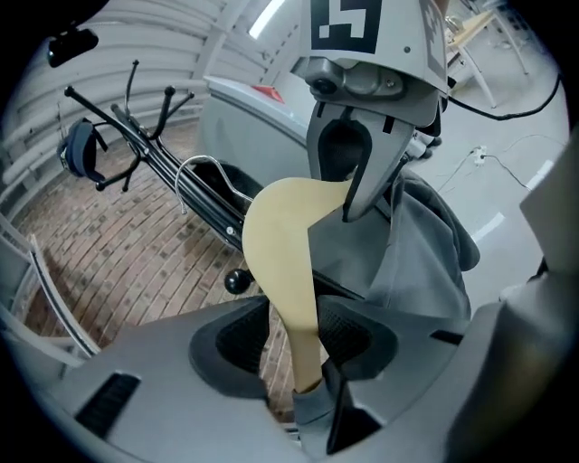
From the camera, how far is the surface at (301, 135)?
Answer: 354 mm
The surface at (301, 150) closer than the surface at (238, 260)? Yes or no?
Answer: yes
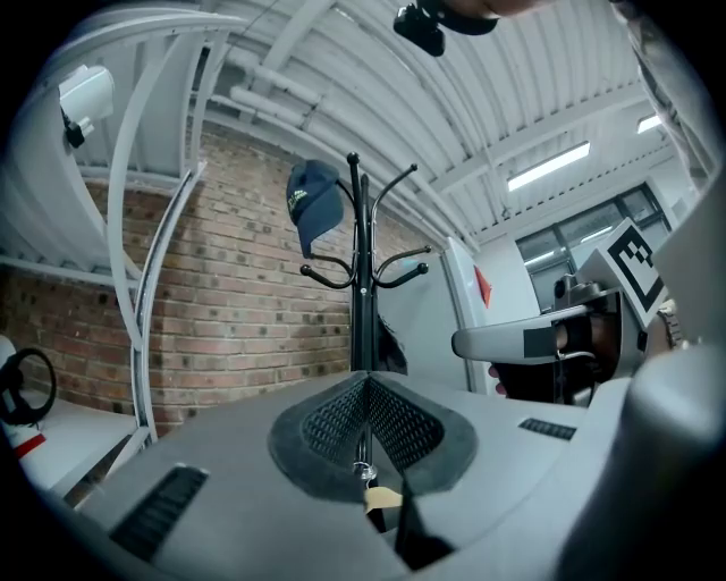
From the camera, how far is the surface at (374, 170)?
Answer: 1208 mm
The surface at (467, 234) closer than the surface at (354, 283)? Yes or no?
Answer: no
